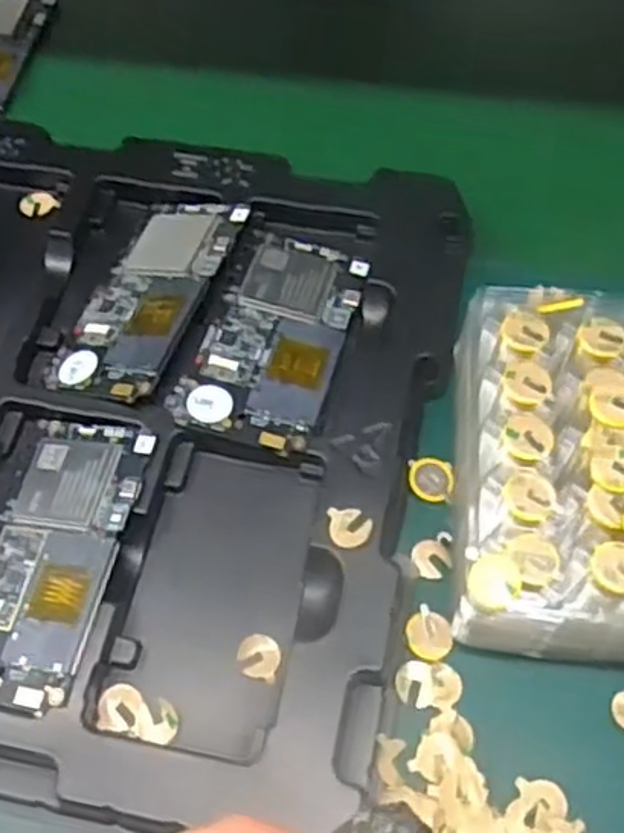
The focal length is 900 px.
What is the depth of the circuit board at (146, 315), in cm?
44.4
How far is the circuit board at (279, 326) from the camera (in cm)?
43.1
